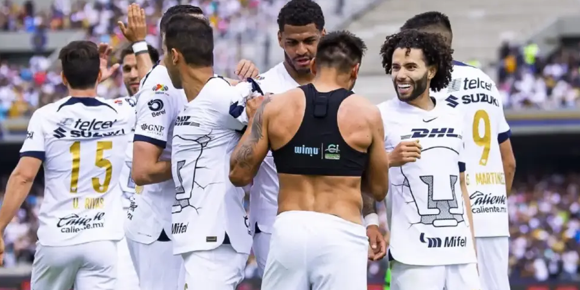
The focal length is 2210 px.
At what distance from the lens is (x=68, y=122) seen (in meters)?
16.2

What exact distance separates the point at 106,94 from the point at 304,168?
155 feet

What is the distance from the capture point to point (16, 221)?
58181 mm

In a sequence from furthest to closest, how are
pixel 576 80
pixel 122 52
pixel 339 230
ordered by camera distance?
pixel 576 80 → pixel 122 52 → pixel 339 230

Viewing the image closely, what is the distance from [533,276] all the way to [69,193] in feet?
98.4

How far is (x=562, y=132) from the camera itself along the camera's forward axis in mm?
53154

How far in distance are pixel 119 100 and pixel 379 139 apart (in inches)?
214

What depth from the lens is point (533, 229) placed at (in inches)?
1908

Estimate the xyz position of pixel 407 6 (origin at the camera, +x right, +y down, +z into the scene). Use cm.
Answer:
(387, -455, 7255)

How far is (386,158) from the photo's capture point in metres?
12.7

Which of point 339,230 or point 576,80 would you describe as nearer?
point 339,230

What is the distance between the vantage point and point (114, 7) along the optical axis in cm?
7773

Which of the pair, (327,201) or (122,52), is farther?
(122,52)

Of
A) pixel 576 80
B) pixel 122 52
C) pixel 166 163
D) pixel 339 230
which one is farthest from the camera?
pixel 576 80

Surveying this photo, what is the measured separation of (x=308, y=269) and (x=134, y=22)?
4.52m

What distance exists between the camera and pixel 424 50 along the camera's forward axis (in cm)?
1407

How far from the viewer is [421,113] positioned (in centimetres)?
1407

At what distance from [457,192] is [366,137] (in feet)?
5.95

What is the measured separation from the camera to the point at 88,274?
643 inches

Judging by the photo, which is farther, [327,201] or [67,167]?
[67,167]

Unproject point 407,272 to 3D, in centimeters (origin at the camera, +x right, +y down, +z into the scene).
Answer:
(74, 80, 1389)

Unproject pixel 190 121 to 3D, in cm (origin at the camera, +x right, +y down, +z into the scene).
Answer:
(-63, -15, 1399)

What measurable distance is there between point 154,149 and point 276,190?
86 cm
